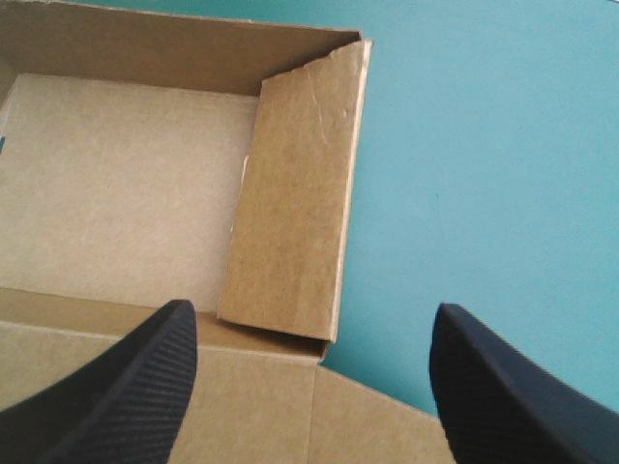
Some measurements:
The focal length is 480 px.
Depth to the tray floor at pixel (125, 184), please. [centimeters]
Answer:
37.1 cm
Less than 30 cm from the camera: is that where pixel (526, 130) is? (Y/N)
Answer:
N
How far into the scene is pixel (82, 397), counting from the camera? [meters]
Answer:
0.075 m
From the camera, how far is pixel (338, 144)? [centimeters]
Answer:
26.6 cm
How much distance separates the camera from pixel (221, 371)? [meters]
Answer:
0.223 m
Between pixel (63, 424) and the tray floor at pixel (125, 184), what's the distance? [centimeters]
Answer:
32.6 cm
